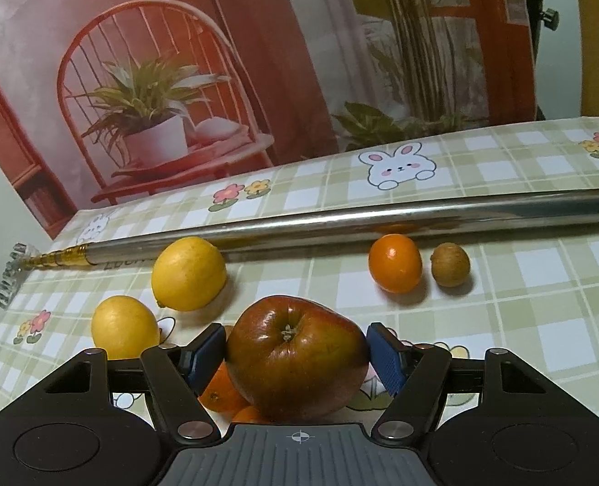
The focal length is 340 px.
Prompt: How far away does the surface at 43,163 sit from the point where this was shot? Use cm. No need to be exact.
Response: Roughly 64 cm

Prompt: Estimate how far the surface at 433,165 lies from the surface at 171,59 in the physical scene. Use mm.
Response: Roughly 470 mm

